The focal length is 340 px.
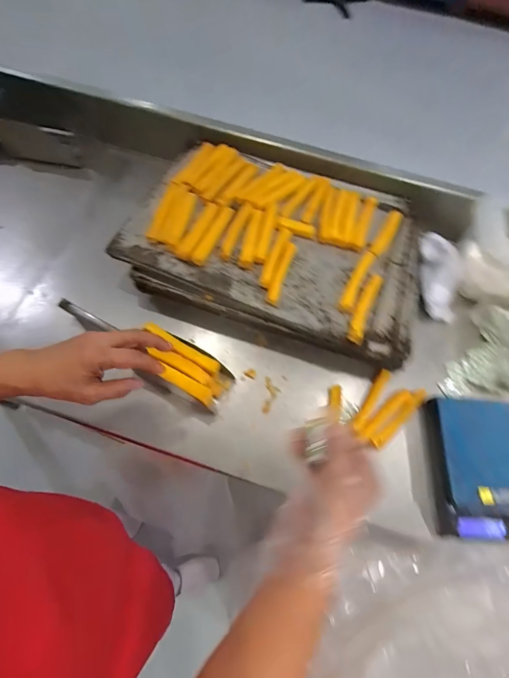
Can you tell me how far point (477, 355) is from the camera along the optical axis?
58.8 centimetres

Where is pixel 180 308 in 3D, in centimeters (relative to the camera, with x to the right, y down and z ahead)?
(-13.4, -5.5, 60.6)

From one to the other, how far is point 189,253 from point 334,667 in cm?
56.5

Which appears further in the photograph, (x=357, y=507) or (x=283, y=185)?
(x=283, y=185)

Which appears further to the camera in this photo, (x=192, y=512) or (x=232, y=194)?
(x=192, y=512)

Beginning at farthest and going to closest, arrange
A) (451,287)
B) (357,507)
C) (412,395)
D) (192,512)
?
(192,512)
(451,287)
(412,395)
(357,507)

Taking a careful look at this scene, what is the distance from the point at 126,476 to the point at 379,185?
106.0cm

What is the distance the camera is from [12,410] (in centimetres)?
124.7

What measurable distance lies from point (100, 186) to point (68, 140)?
0.432ft

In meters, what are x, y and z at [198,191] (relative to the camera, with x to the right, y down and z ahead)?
(-0.103, -0.274, 0.621)

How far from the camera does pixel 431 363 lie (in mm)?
577

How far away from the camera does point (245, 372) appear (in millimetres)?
565

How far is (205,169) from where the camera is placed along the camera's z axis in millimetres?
634

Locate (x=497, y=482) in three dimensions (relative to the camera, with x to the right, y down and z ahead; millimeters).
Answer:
(364, 215, 503)

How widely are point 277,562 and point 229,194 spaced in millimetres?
574

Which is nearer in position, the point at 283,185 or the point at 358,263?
the point at 358,263

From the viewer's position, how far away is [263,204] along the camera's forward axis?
24.53 inches

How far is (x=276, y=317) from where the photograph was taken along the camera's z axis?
1.780 feet

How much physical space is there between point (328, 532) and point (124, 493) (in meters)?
0.925

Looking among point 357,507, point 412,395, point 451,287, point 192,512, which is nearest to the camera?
point 357,507

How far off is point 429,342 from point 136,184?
2.283ft

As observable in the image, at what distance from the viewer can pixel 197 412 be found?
0.537m

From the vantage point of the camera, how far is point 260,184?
2.090ft
